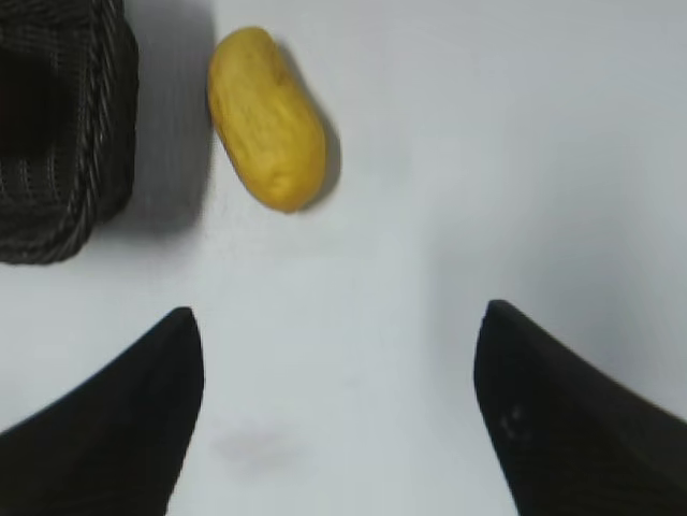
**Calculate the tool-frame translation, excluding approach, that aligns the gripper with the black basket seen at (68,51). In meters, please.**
Go 0.20 m left and 0.04 m up.

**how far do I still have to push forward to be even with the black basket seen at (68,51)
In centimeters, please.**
Close to 34 cm.

